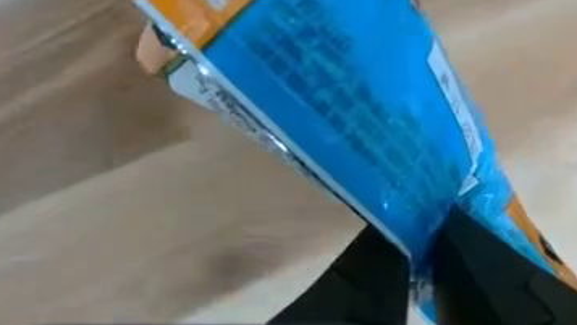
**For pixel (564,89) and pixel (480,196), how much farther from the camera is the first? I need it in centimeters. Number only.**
5.6

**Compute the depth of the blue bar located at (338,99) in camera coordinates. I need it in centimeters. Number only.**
7.9

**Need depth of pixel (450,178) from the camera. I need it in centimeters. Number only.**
9.1

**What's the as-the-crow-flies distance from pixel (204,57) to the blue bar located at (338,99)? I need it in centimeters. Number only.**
2.1

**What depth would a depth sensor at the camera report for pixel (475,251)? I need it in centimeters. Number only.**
7.8

